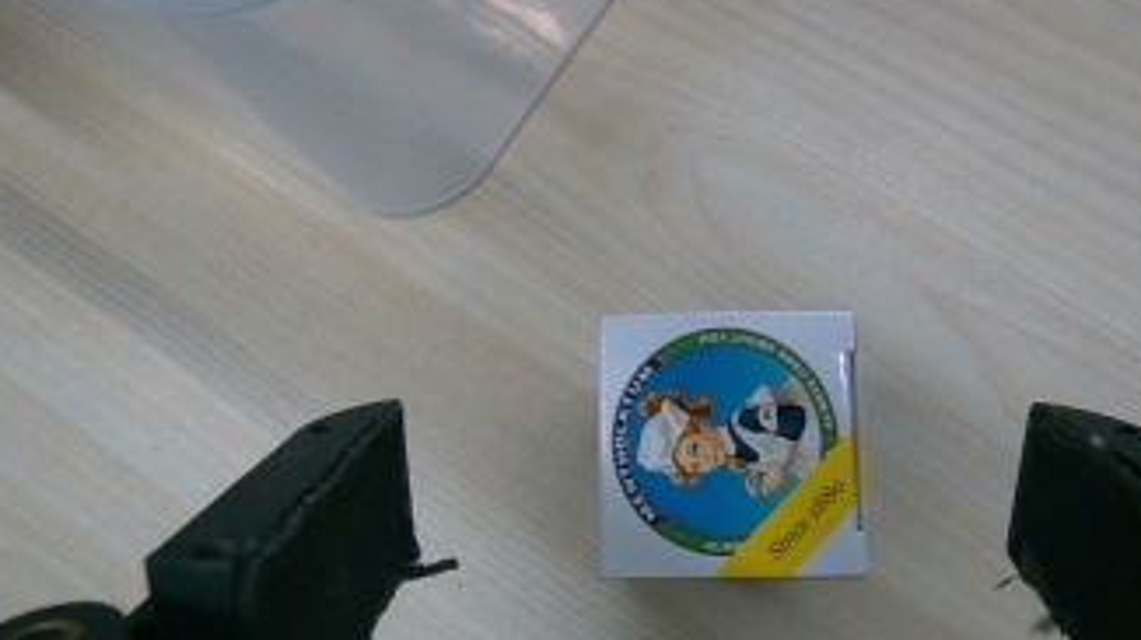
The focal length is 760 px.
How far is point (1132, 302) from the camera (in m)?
0.19
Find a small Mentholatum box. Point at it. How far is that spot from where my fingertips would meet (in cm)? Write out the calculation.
Where the fingertips would meet: at (706, 438), depth ≈ 11.2 cm
Small Mentholatum box: at (726, 386), depth ≈ 12.7 cm
Forward = object depth − fingertip depth = 12.7 − 11.2 = 1.5 cm
Right of the fingertips ≈ 0.4 cm
Down from the fingertips ≈ -0.8 cm
Straight-line distance = √(forward² + right² + down²) = √(1.5² + 0.4² + (-0.8)²) = 1.7 cm
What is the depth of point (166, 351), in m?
0.20
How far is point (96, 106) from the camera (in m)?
0.21
